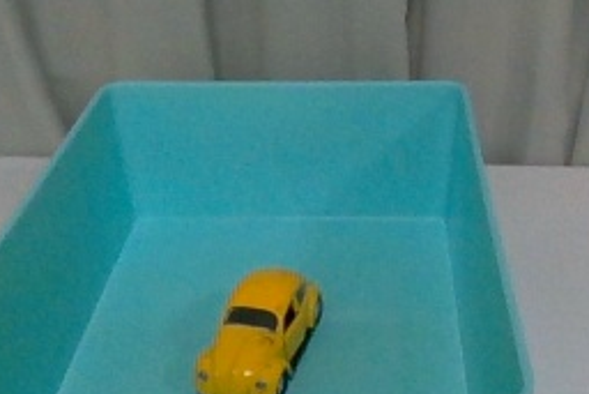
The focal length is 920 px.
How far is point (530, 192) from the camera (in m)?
0.654
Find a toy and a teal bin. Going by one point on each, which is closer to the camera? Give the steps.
Toy: pixel (274, 307), depth: about 45.4 cm
Teal bin: pixel (182, 187), depth: about 61.4 cm
Comparison: 45.4 < 61.4
Closer to the camera: toy
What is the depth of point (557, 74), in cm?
60.3
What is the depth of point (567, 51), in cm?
59.8
